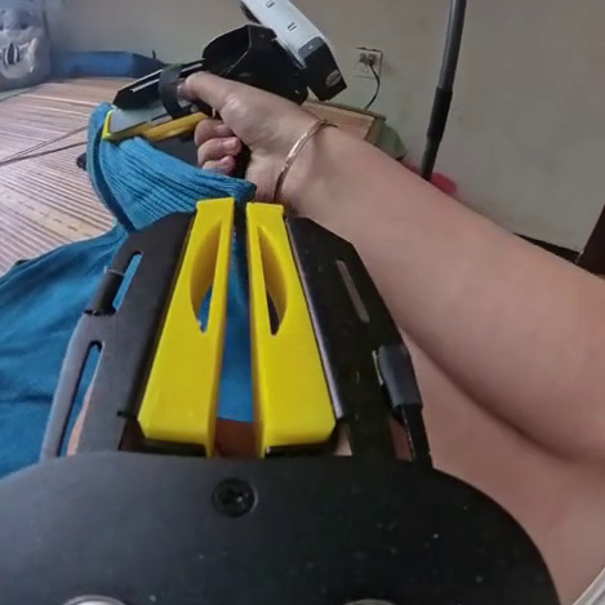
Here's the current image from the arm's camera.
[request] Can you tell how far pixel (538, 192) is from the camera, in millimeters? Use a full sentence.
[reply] Measured from the camera, pixel (538, 192) is 1435 mm away.
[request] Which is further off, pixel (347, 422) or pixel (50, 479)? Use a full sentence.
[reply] In this photo, of pixel (347, 422) and pixel (50, 479), the more distant one is pixel (347, 422).
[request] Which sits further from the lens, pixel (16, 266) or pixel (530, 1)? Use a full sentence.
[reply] Depth comparison of pixel (530, 1) and pixel (16, 266): the farther is pixel (530, 1).
